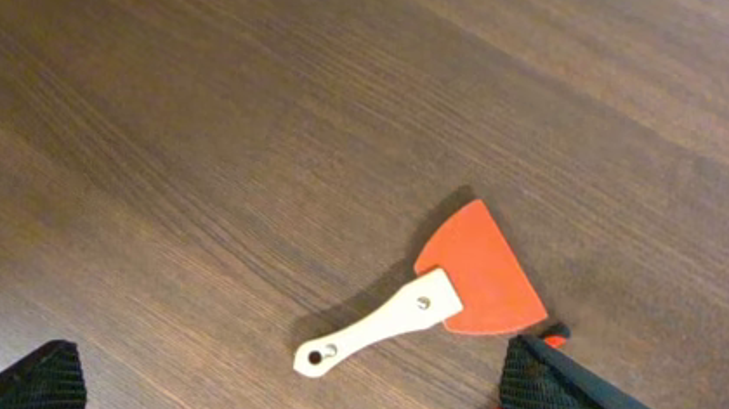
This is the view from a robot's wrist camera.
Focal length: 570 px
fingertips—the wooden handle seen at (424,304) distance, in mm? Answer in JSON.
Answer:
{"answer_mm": 344}
